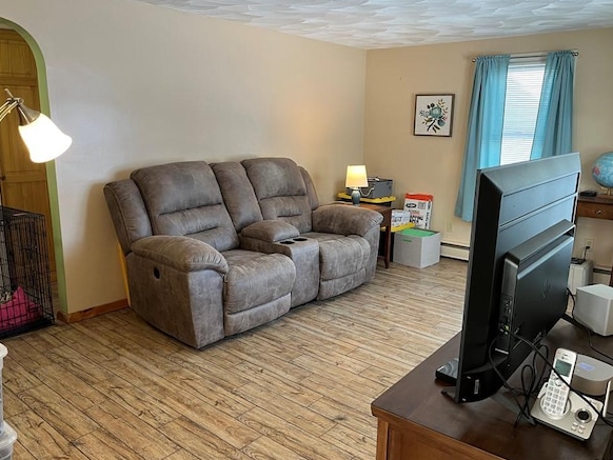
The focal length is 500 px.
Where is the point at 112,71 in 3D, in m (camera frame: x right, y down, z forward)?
(-1.40, -1.14, 3.60)

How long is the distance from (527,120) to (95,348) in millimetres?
4224

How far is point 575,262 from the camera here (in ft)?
14.5

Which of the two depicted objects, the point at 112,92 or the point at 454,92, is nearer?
the point at 112,92

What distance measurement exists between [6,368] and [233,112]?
8.70 ft

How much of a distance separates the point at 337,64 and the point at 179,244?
10.5ft

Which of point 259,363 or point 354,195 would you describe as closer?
point 259,363

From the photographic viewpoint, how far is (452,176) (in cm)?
541

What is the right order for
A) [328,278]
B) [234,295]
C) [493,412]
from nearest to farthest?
[493,412], [234,295], [328,278]

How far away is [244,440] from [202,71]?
3.00 m

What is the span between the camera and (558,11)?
371cm

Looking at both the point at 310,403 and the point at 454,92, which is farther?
the point at 454,92

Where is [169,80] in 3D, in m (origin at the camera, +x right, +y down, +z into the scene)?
(-1.08, -1.18, 3.95)

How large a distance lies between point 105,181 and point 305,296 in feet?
5.62

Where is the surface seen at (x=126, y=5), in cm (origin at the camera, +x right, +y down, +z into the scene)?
(-129, -161, 359)

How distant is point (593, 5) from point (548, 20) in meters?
0.57

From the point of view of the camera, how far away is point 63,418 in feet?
8.03

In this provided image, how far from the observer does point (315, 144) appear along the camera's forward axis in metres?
5.40

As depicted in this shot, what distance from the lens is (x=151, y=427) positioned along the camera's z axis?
2.39 meters

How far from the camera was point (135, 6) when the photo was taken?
3.64 m

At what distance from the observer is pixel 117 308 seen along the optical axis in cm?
390

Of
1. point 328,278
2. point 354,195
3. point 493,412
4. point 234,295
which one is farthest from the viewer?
point 354,195

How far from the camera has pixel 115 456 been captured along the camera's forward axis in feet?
7.16
